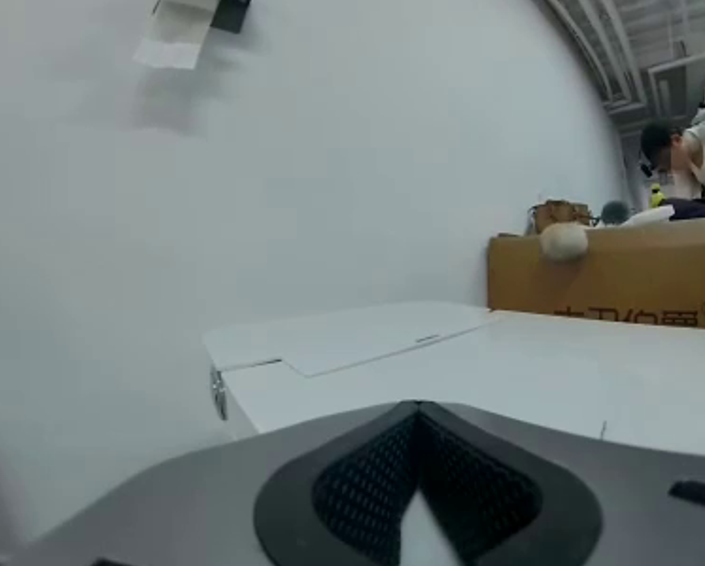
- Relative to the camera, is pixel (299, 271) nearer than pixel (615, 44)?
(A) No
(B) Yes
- (B) Yes
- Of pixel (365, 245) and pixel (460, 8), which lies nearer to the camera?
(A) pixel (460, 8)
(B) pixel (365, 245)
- (B) pixel (365, 245)
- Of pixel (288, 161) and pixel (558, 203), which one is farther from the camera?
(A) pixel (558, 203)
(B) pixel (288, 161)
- (A) pixel (558, 203)
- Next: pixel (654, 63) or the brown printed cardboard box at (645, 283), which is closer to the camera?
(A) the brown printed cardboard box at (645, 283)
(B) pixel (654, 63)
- (A) the brown printed cardboard box at (645, 283)
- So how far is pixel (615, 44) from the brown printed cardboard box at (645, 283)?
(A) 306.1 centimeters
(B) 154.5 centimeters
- (A) 306.1 centimeters
